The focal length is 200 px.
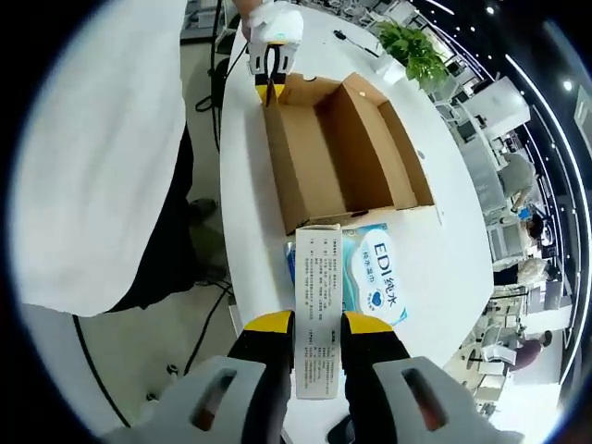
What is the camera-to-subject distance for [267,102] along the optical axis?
297 mm

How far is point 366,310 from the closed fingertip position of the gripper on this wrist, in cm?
7.9

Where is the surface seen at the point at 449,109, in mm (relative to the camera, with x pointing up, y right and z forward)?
(1599, 1889, 1808)

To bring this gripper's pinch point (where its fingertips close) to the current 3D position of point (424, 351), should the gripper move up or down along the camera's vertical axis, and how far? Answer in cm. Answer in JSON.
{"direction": "down", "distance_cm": 27.3}

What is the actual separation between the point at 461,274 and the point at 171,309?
1277 millimetres

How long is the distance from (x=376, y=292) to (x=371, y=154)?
229mm

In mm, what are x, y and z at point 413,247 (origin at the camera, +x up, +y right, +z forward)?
(-51, 247, 421)

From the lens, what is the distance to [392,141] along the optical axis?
0.402 meters

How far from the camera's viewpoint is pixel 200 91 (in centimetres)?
103.8

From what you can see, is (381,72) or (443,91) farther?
(443,91)

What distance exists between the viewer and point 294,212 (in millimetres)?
257

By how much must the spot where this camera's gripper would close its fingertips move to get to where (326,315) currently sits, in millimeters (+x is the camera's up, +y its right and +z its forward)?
(4, -2, -24)

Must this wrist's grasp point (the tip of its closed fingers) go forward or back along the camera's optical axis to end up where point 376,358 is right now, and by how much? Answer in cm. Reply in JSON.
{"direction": "back", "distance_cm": 6.7}

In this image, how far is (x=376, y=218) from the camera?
0.388 metres

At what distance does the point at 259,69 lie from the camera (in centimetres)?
23.6

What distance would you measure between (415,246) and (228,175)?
1.411ft

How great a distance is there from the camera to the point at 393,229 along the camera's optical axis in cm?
40.3

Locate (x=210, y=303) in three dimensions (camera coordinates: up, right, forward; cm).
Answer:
(-38.9, -50.4, 83.0)

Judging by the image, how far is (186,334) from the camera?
28.87 inches

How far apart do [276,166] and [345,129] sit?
0.540 ft

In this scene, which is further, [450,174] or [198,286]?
[198,286]

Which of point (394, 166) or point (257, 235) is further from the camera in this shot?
point (394, 166)

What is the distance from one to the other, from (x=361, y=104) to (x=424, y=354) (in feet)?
2.064

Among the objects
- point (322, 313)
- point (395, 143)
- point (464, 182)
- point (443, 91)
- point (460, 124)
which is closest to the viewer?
point (322, 313)

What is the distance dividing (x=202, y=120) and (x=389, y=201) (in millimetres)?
1283

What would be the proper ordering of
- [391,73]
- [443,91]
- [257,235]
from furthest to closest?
[443,91]
[391,73]
[257,235]

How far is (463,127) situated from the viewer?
2.952 metres
